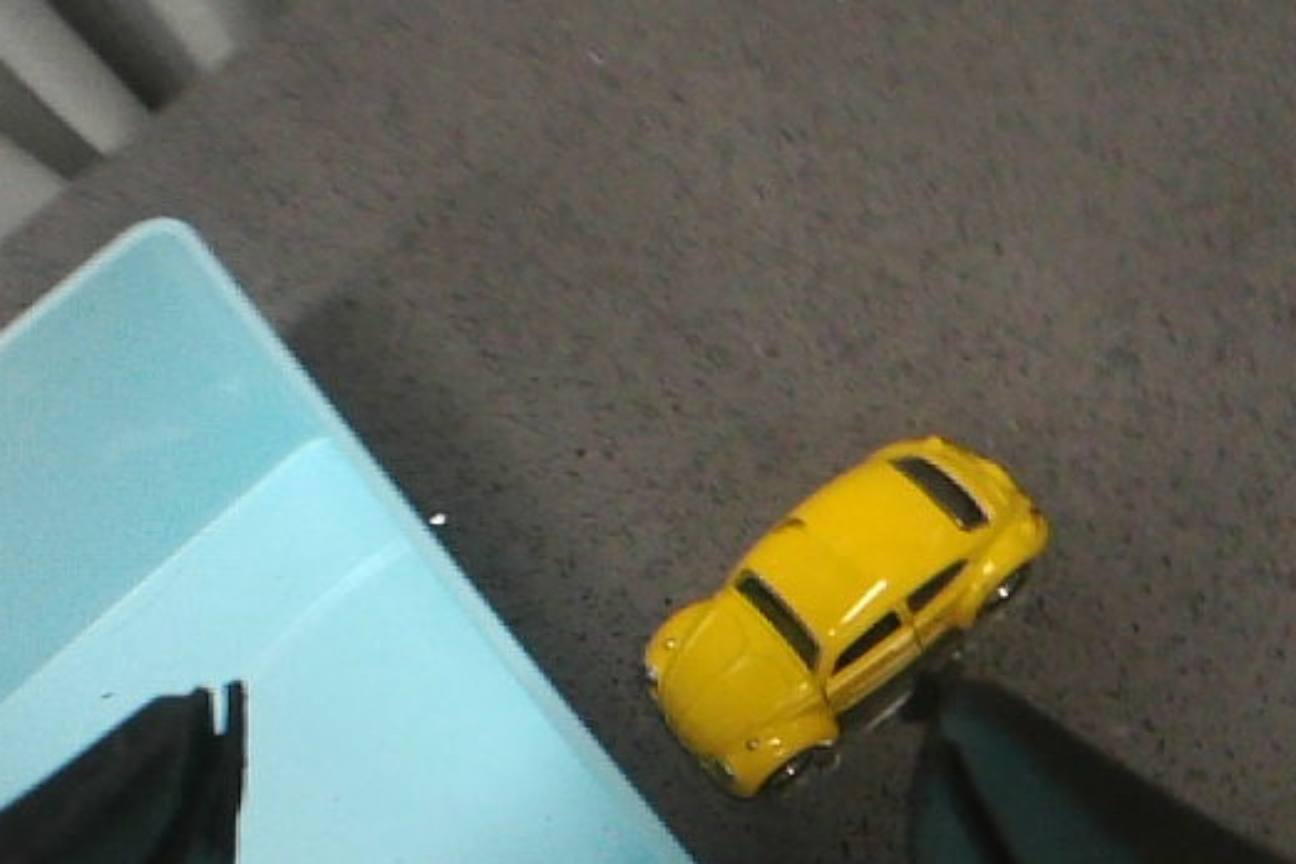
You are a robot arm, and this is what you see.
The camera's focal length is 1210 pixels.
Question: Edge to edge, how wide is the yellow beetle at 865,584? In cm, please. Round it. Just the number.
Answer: 5

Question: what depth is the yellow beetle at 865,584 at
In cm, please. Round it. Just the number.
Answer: 28

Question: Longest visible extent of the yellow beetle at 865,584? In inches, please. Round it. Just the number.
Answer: 4

